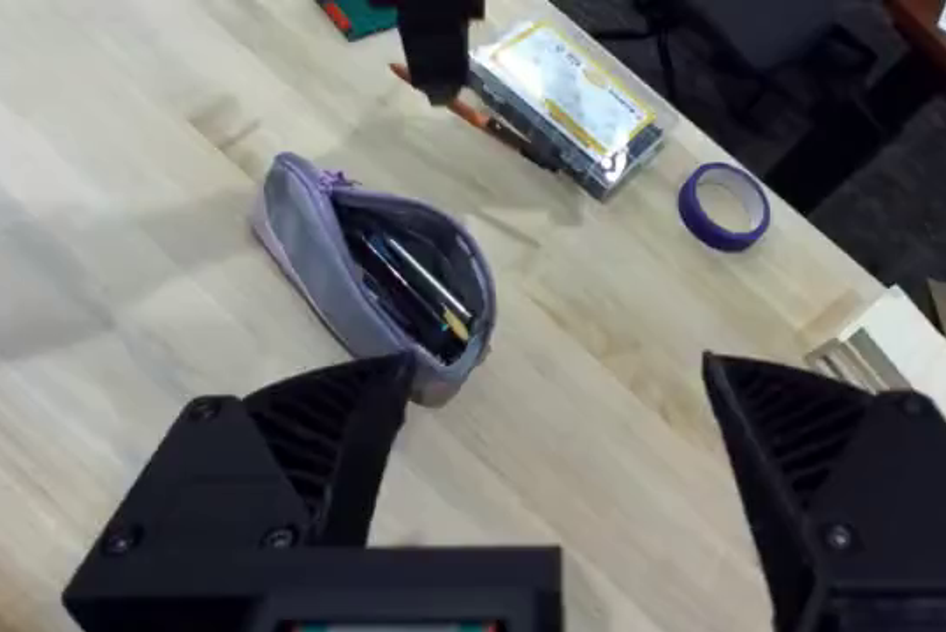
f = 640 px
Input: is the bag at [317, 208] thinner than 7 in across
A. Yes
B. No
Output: A
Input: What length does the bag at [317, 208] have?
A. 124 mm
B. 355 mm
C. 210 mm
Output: C
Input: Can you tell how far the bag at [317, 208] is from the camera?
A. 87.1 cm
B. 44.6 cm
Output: B
